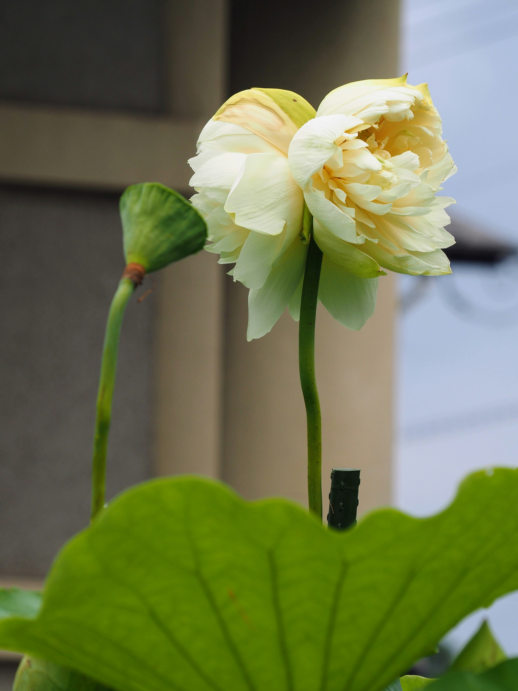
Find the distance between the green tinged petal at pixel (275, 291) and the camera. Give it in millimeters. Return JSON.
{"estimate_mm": 697}
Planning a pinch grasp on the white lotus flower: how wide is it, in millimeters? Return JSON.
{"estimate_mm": 168}
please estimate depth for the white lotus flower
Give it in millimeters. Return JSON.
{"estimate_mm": 657}
